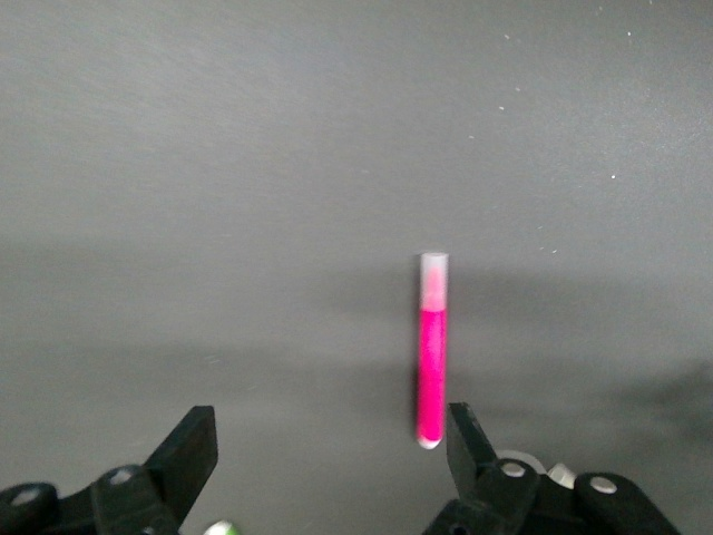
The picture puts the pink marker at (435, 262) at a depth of 274 millimeters.
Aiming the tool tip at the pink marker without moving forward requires 58 millimeters to the right and 59 millimeters up.
